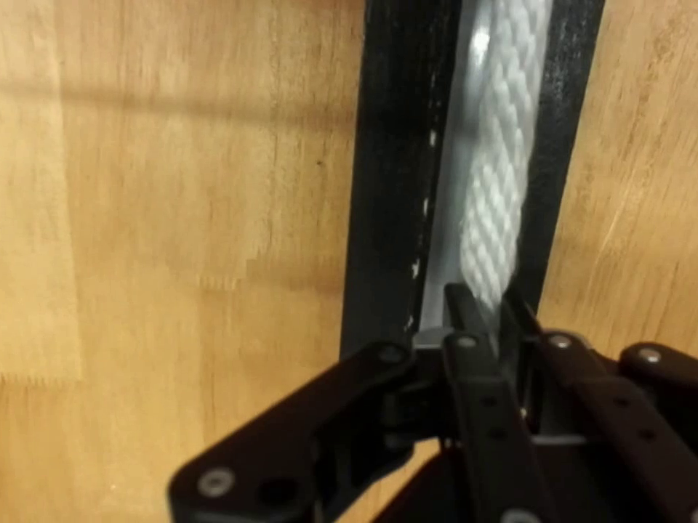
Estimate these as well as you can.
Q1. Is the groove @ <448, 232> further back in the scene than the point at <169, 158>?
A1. no

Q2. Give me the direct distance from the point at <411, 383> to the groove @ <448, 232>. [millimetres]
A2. roughly 68 millimetres

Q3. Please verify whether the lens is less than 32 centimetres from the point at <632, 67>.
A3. yes

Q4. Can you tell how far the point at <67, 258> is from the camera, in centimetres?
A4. It's roughly 24.8 centimetres from the lens.

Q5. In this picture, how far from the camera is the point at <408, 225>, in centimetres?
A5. Close to 17.2 centimetres.

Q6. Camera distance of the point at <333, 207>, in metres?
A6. Its depth is about 0.231 metres.

